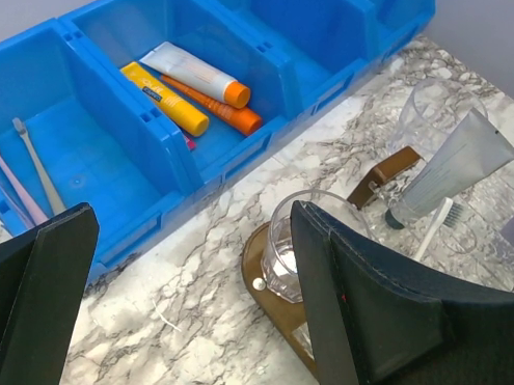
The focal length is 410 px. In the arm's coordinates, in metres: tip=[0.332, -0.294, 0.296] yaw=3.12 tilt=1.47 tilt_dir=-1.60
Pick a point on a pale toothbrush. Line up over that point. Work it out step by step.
Pale toothbrush: at (432, 226)
Going straight down, the gripper lands at: (181, 346)
Error right in the picture: about 0.189 m
Error up in the picture: about 0.063 m
Picture right, in the arm's axes = (cos(yaw), sin(yaw)) = (cos(3.12), sin(3.12)) = (-1.000, 0.022)
Picture up, in the arm's axes = (-sin(yaw), cos(yaw)) = (-0.022, -1.000)
Move = error right * picture right + error up * picture up = 0.189 * (-1.000, 0.022) + 0.063 * (-0.022, -1.000) = (-0.190, -0.059) m
New position = tip + move = (0.332, -0.294) + (-0.190, -0.059) = (0.142, -0.353) m
Length of the move = sqrt((-0.190)^2 + (-0.059)^2) = 0.199 m
Lined up before the move (within 0.02 m)? 0.199 >= 0.02, so no
